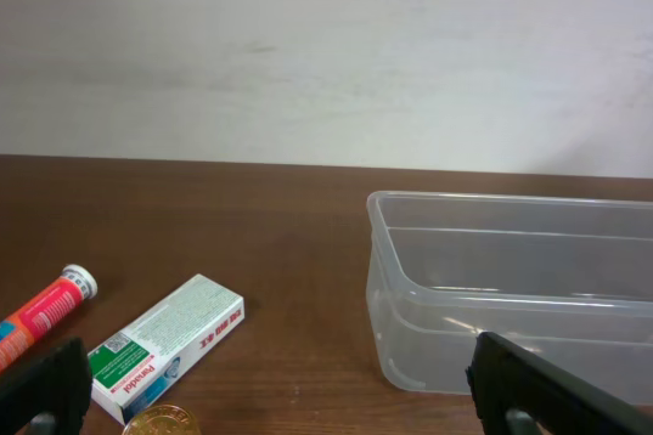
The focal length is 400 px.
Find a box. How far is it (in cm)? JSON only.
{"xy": [144, 357], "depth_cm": 26.7}
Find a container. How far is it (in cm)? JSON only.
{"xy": [541, 270], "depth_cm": 36.5}
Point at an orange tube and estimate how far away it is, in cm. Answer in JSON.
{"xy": [0, 345], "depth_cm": 27.6}
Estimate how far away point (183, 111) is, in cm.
59.9
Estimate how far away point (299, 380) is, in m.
0.29
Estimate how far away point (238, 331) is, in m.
0.33
